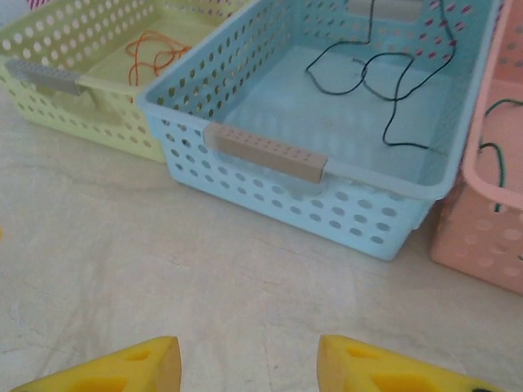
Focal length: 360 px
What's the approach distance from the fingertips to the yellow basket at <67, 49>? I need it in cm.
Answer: In the gripper's forward direction, the gap from the tips to the yellow basket at <67, 49> measures 38.7 cm.
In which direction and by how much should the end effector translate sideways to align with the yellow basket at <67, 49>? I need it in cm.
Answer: The left/right displacement of the yellow basket at <67, 49> relative to the tool tip is 20.6 cm left.
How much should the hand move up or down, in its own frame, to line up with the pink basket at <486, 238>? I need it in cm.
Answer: The TCP, moving up or down in the gripper frame to center on the pink basket at <486, 238>, needs to go 2.9 cm down.
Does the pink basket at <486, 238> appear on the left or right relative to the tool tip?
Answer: With respect to the fingers, the pink basket at <486, 238> is located on the right.
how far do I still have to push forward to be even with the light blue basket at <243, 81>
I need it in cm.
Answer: Looking down the gripper's axis, the fingertips are behind the light blue basket at <243, 81> by 32.8 cm.
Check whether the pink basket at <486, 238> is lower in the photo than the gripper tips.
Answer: No.
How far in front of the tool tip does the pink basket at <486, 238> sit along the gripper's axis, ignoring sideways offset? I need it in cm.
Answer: Measured along the approach axis, the fingertips are short of the pink basket at <486, 238> by 11.3 cm.
